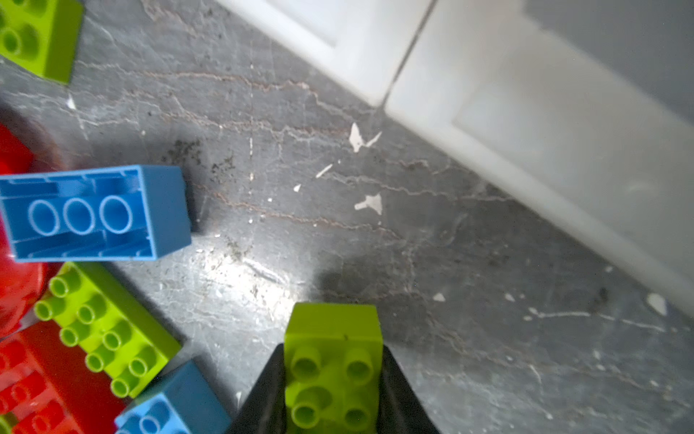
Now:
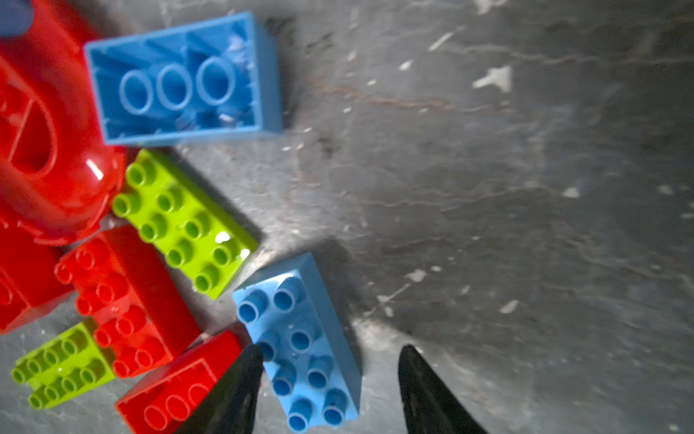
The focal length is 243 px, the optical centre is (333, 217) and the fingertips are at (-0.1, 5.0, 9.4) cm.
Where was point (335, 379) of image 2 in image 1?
out of view
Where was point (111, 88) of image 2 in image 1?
[20, 213]
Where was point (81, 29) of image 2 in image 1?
[4, 148]
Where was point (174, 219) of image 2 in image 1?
[96, 325]
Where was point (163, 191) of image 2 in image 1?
[85, 304]
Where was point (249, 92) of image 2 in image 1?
[145, 228]
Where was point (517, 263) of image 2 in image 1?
[404, 354]
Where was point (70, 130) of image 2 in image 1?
out of view
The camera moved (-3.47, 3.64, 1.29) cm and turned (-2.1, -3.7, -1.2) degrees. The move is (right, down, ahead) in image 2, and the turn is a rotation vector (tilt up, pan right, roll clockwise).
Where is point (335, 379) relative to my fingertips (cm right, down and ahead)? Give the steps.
Match in image 1: out of view, so can't triangulate
Estimated depth ≈ 9.8 cm
Right of the camera ≈ 0.1 cm
Down from the camera ≈ 6.1 cm
From the fingertips = (right, down, depth) − fingertips = (0.1, 6.1, 9.8) − (-0.1, 5.0, 9.4) = (0.2, 1.1, 0.4) cm
Between the fingers? maybe
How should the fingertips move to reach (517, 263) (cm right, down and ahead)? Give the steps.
Match in image 1: (404, 354)
Lens distortion: small
Without the rotation = (404, 354) rotated by (2.1, 3.7, 1.2) degrees = (417, 347)
Disparity in x = 417 − 517 = -100 px
Pixels from centre = 417 − 333 = 84 px
Depth = (focal length × move right − pixels from centre × move ahead) / disparity = (243 × (-3.47) − 84 × 1.29) / (-100) = (-843.21 − 108.36) / (-100) = -951.57 / (-100) = 9.5 cm
Right of the camera = (x − centre x) × depth / focal length = (517 − 333) × 9.5 / 243 = 7.2 cm
Down from the camera = (y − centre y) × depth / focal length = (263 − 217) × 9.5 / 243 = 1.8 cm
From the fingertips = (right, down, depth) − fingertips = (7.2, 1.8, 9.5) − (-0.1, 5.0, 9.4) = (7.3, -3.2, 0.1) cm
Between the fingers? no
